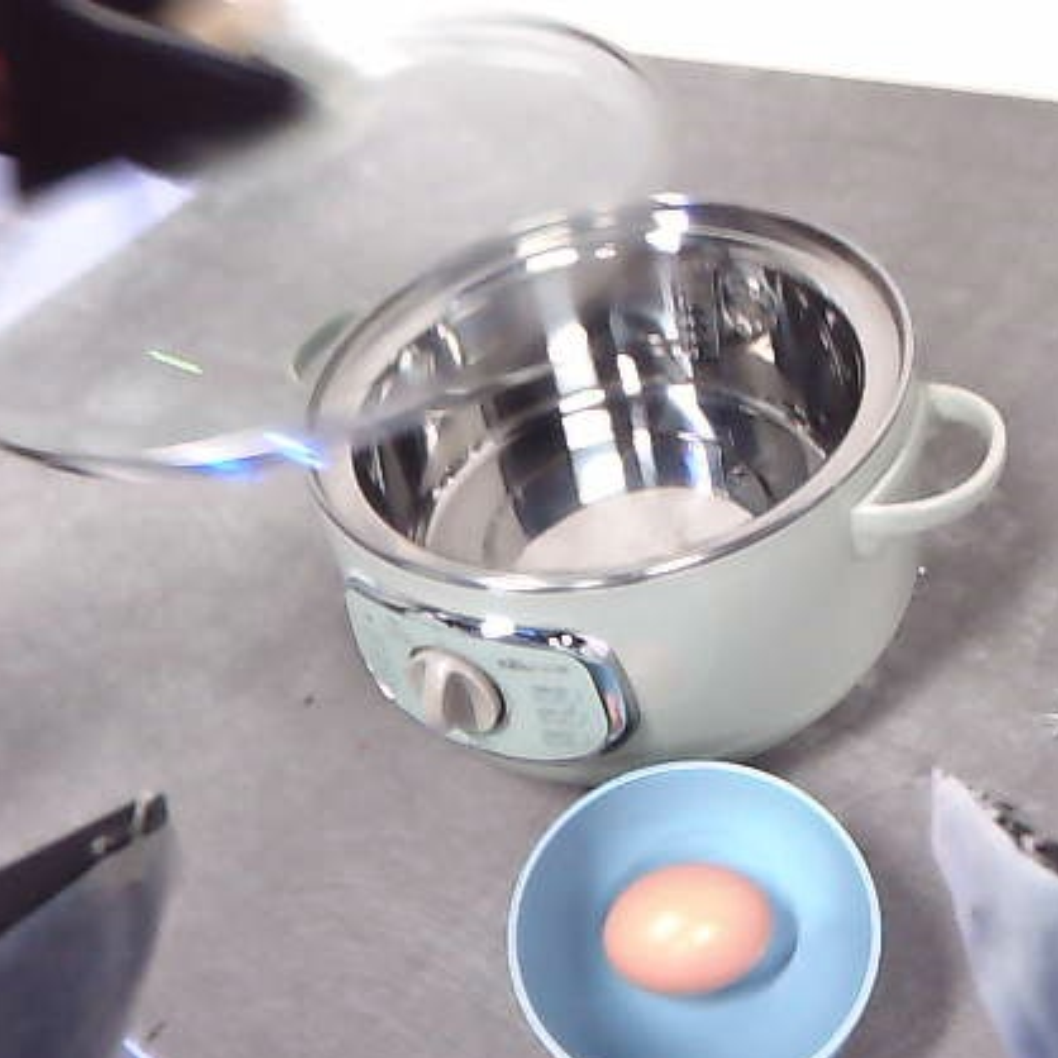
Question: I'm about to grab the egg at (x=692, y=930). How wide is it? A rough figure will do.
Answer: 2 inches

Question: Estimate how far from the lens the sage-green steamer at (x=750, y=659) is. A rough figure will do.
Answer: 16 inches

Question: Estimate how far from the lens the plate at (x=547, y=973) is. A rough figure will do.
Answer: 15 inches

